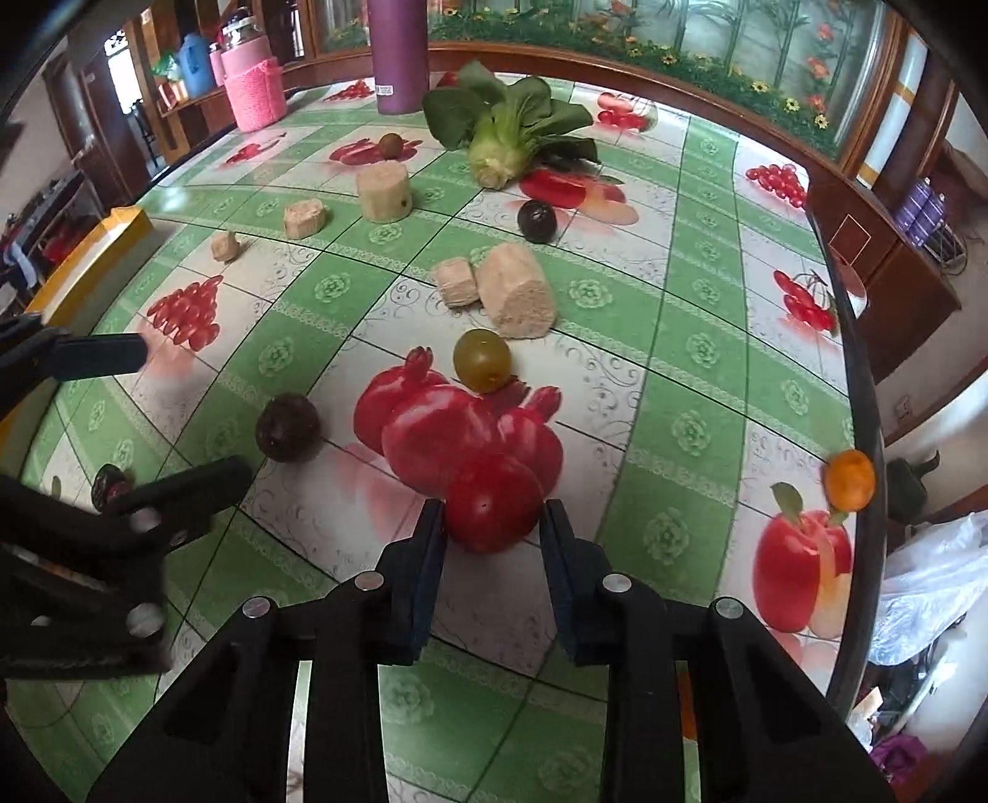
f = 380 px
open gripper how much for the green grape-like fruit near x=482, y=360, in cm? 2.3 centimeters
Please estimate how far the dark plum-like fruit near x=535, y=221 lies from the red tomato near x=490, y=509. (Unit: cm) 16.3 centimeters
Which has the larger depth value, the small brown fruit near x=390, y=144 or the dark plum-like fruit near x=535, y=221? The small brown fruit
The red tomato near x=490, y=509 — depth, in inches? 4.0 inches
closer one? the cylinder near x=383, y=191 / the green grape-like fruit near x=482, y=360 The green grape-like fruit
